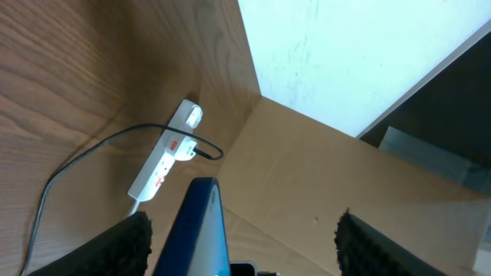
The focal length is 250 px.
1. From the wrist camera view, how far is the white adapter from the fingertips?
About 36.2 centimetres.
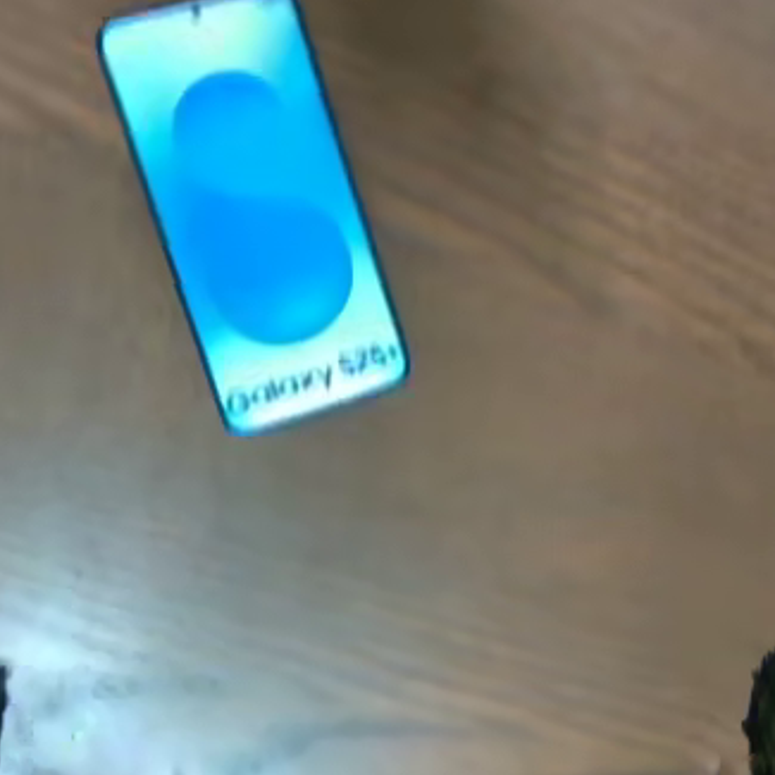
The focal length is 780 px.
2. From the wrist camera view, how far is the phone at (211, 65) from the fingertips?
About 25.3 centimetres.
